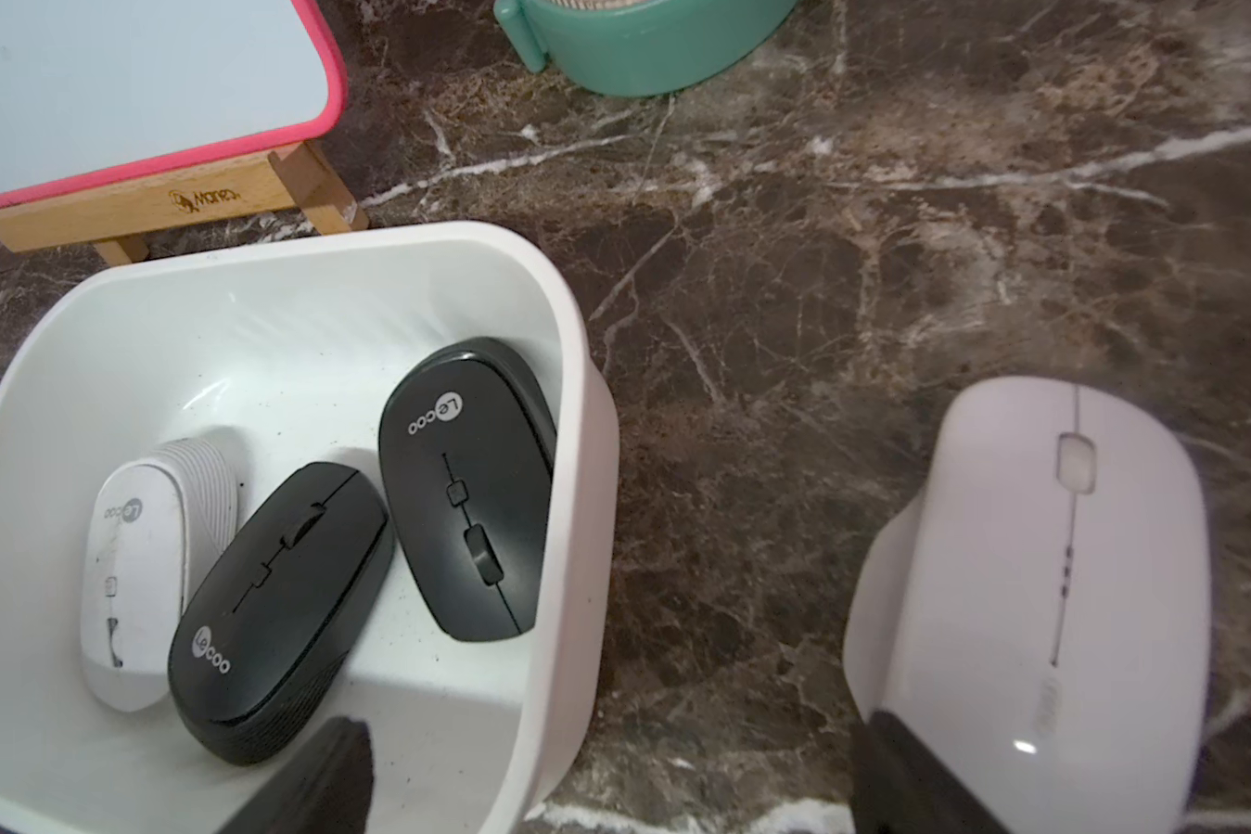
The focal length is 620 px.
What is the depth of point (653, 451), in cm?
21.0
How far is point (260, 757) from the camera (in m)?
0.207
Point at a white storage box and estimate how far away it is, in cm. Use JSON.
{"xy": [257, 347], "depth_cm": 26.8}
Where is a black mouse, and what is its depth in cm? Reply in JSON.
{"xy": [282, 602], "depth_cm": 20.6}
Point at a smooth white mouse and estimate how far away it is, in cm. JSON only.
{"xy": [1029, 618], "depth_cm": 13.4}
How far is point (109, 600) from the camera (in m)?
0.238
